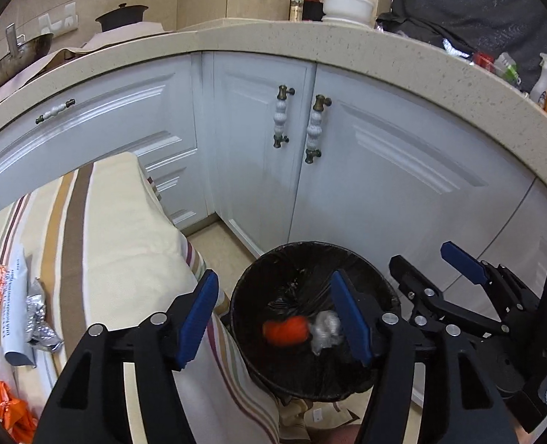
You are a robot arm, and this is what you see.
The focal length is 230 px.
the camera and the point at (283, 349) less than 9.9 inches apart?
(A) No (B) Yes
(A) No
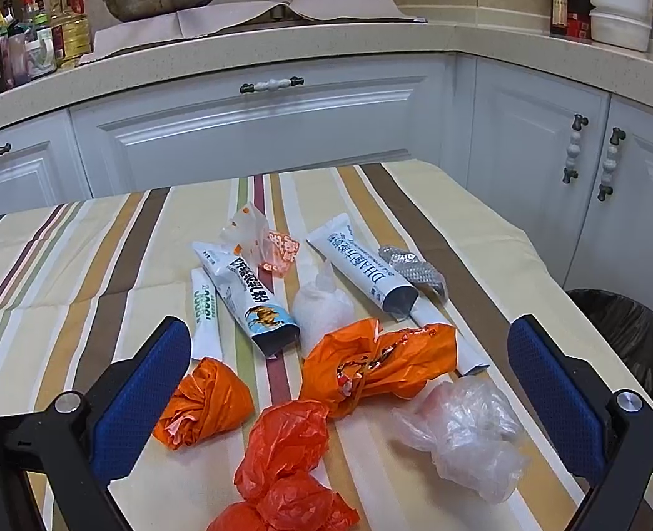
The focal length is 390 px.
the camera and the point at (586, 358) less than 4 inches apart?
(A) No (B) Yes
(A) No
